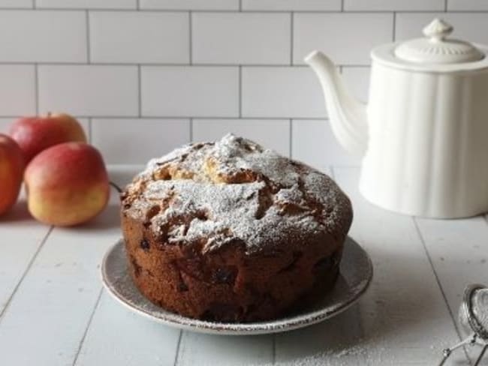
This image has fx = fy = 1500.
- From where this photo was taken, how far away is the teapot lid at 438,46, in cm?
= 137.3
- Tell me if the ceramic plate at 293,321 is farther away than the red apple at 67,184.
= no
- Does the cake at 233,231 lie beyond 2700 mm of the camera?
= no
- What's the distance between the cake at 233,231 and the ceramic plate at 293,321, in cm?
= 8.2
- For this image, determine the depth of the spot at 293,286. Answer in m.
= 1.142
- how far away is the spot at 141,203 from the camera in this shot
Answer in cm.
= 117.7
